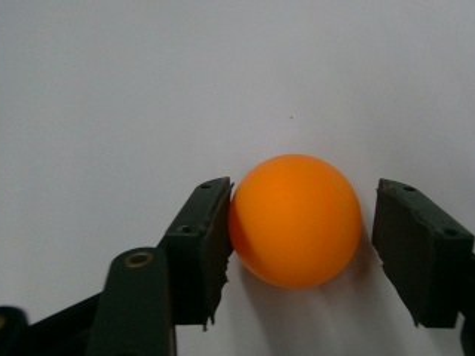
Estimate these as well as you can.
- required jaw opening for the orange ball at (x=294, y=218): 4 centimetres
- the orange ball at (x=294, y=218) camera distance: 8 centimetres
